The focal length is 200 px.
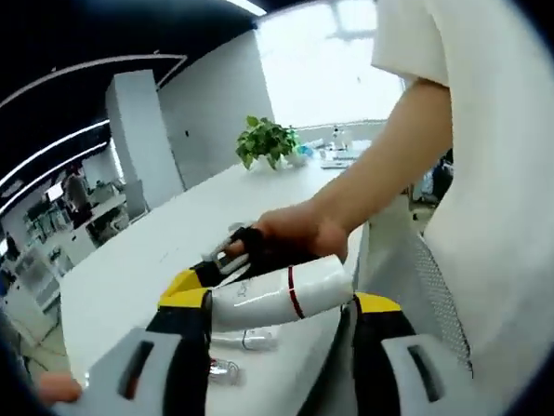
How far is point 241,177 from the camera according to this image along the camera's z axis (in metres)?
1.311

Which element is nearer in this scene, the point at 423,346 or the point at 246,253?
the point at 423,346

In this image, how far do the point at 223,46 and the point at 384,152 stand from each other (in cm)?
323.1

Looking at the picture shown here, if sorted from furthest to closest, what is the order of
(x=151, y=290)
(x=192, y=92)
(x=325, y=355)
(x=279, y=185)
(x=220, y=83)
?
(x=192, y=92)
(x=220, y=83)
(x=279, y=185)
(x=151, y=290)
(x=325, y=355)

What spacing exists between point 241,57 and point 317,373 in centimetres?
314.0

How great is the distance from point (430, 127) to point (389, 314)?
0.205 metres

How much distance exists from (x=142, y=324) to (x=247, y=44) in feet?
10.175

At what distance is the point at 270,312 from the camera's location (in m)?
0.108

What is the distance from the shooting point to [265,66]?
7.023 feet

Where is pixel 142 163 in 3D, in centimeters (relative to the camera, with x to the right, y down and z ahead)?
(-193.9, -63.9, 229.7)

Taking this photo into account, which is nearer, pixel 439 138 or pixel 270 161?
pixel 439 138

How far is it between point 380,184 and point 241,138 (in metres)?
1.143

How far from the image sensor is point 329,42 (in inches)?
66.33

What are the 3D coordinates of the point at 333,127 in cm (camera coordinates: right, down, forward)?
(67.9, -98.5, 218.0)

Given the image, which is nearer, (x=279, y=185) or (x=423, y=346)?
(x=423, y=346)

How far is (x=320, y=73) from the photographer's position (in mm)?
1948

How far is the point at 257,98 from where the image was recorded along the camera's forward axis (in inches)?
93.82

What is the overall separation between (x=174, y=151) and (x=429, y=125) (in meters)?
4.005

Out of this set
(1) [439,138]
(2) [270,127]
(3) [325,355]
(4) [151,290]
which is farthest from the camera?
(2) [270,127]

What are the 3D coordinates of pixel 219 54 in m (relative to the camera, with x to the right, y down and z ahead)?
(-0.895, -2.343, 2.234)

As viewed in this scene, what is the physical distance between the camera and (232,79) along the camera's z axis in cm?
236.4

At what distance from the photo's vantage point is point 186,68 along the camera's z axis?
2523 millimetres

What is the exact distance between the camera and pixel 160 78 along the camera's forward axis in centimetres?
266.8
